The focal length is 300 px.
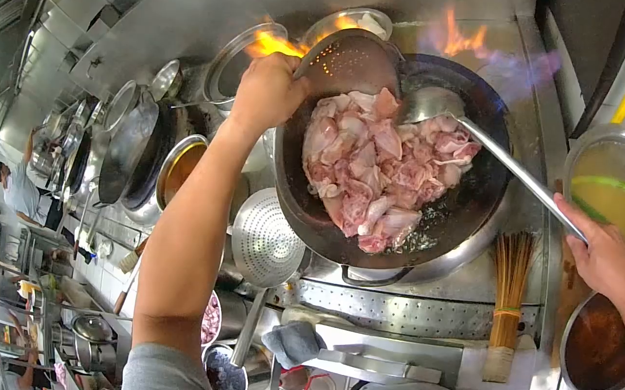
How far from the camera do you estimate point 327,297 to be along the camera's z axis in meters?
0.683

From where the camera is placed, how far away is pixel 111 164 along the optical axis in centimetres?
115.5

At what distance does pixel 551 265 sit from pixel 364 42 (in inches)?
22.07

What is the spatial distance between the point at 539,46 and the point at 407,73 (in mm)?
471

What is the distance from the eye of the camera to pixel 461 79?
53.9cm

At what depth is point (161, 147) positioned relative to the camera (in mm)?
1020

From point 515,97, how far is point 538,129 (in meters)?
0.104

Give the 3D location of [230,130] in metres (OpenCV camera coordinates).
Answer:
(-0.087, -0.066, 0.301)

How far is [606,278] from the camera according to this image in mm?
205

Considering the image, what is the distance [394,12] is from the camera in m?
0.867

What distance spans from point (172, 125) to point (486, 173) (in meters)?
1.049

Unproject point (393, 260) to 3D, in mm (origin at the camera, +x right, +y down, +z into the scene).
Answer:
(133, 110, 481)

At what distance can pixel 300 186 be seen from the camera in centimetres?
57.6

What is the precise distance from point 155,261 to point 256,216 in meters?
0.509

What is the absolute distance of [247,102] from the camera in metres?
0.305

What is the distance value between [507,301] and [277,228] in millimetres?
570

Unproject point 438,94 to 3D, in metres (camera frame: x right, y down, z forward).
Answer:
(0.211, -0.174, 0.457)

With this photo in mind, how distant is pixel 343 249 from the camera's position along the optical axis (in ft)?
1.664
